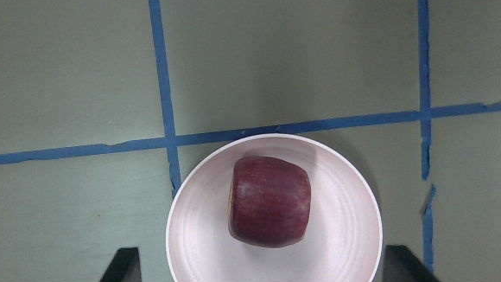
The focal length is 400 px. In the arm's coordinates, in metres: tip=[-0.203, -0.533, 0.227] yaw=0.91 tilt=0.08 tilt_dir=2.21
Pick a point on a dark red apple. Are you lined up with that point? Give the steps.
Dark red apple: at (271, 187)
Spot straight below the gripper: (247, 182)
Gap right in the picture: about 0.019 m
Gap up in the picture: about -0.004 m
Picture right, in the arm's axes = (cos(yaw), sin(yaw)) = (cos(0.91), sin(0.91)) = (0.614, 0.790)
Picture up, in the arm's axes = (-sin(yaw), cos(yaw)) = (-0.790, 0.614)
Move = gap right * picture right + gap up * picture up = 0.019 * (0.614, 0.790) + (-0.004) * (-0.790, 0.614) = (0.015, 0.013) m
New position = tip + move = (-0.203, -0.533) + (0.015, 0.013) = (-0.188, -0.520) m
Distance to move = sqrt(0.015^2 + 0.013^2) = 0.01985 m
Lined up (within 0.02 m)? 0.01985 < 0.02, so yes
